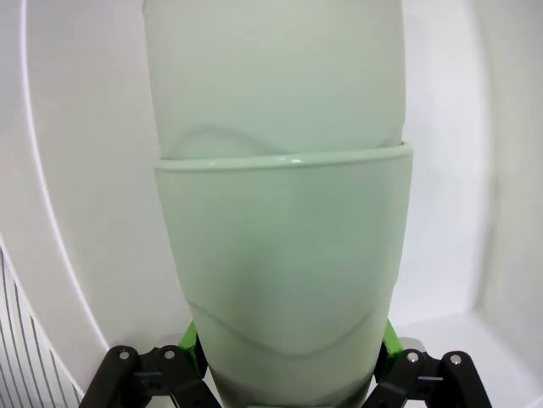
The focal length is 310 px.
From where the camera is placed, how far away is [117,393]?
72 mm

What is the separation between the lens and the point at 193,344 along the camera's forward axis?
0.324 ft

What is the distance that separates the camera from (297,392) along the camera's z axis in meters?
0.08

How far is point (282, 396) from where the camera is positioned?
8.2cm

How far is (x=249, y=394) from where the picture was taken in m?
0.09

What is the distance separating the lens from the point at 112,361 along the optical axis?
81mm
